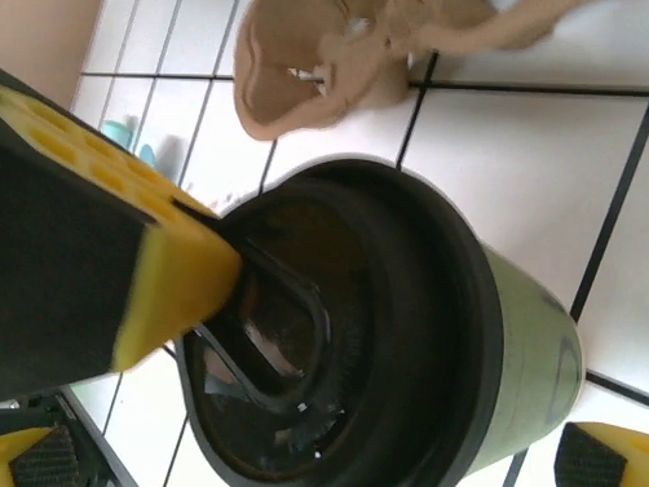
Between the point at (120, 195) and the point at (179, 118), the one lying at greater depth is the point at (179, 118).
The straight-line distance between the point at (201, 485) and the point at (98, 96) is 0.428 metres.
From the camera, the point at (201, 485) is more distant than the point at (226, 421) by 0.184 metres.
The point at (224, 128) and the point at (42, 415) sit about 0.292 metres from each other.
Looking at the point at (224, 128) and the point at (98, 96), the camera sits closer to the point at (224, 128).
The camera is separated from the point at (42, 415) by 0.421 metres.
